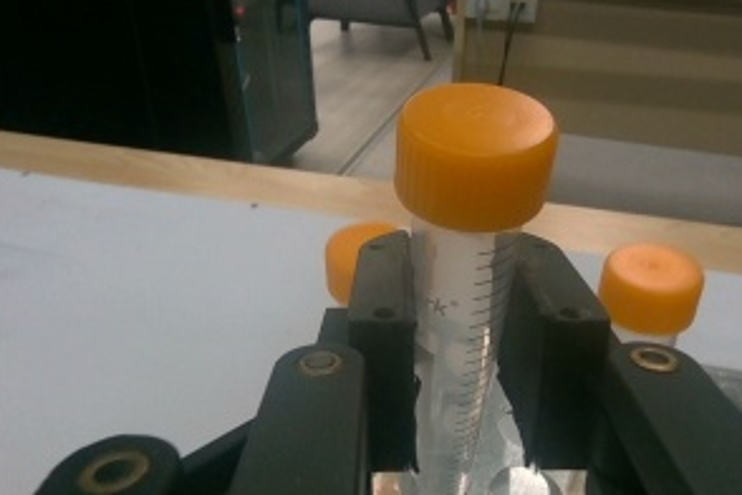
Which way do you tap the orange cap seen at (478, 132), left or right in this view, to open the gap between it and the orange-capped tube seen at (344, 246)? Right.
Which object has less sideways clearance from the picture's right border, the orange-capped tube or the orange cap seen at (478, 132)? The orange cap.
